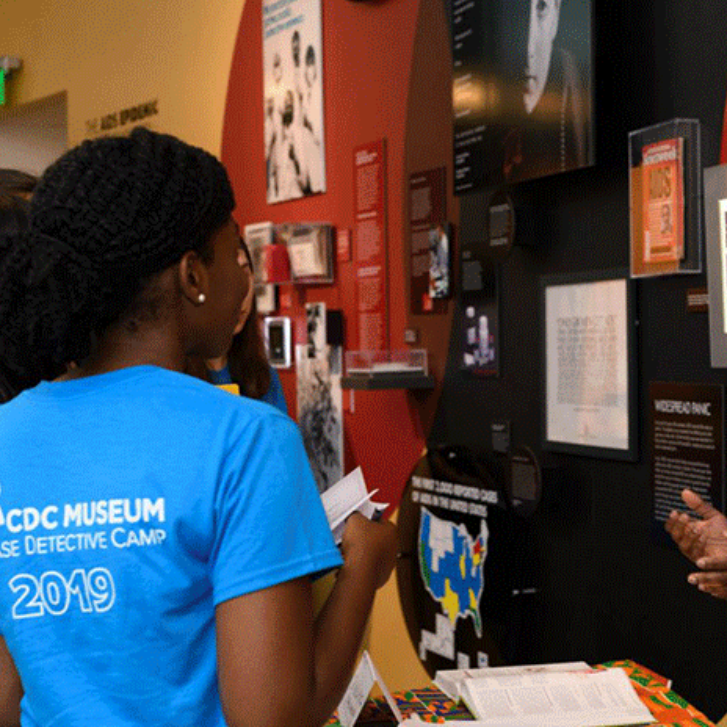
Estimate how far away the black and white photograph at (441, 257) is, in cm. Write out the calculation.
Edge pixels: (439, 225), (440, 300)
True size: about 25.8 cm
Size in the image = sqrt((440 - 439)^2 + (300 - 225)^2) = 75 px
Focal length: about 1260 px
Distance from the camera = focal length * true size / size in the image = 1260 * 25.8 / 75 = 433.4 cm
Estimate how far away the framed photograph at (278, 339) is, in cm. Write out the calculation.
Edge pixels: (277, 316), (279, 369)
True size: about 22.5 cm
Size in the image = sqrt((279 - 277)^2 + (369 - 316)^2) = 53 px
Distance from the camera = focal length * true size / size in the image = 1260 * 22.5 / 53 = 534.9 cm
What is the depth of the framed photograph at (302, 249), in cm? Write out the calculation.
Edge pixels: (305, 222), (305, 283)
True size: about 24.7 cm
Size in the image = 283 - 222 = 61 px
Distance from the camera = focal length * true size / size in the image = 1260 * 24.7 / 61 = 510.2 cm
